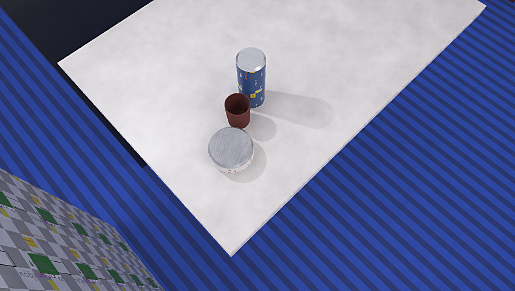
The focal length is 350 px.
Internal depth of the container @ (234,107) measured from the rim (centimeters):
5.8
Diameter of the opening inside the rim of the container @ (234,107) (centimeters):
4.6
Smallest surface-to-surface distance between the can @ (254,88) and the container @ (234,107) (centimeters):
0.5
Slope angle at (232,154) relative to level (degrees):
0
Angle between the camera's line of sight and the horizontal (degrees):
66
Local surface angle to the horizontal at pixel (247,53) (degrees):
0
